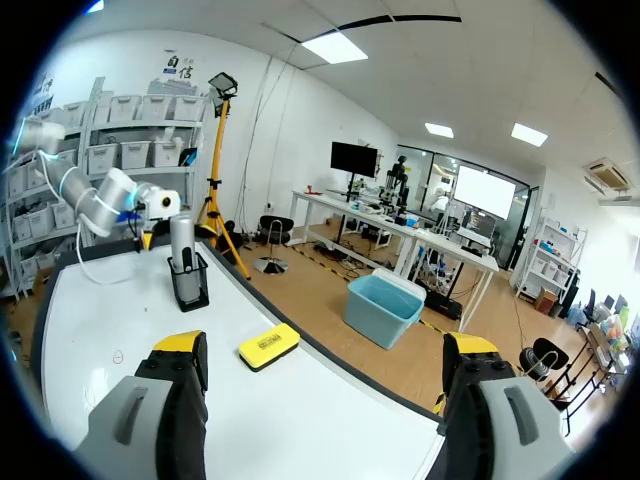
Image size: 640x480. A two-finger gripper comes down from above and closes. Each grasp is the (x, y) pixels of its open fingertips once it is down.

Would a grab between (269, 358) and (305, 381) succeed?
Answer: No

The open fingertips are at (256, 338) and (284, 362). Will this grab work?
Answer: Yes

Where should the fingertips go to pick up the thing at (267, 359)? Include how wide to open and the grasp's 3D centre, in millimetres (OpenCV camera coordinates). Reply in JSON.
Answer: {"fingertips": [[247, 339], [277, 371]], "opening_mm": 87, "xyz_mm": [-109, 189, 316]}

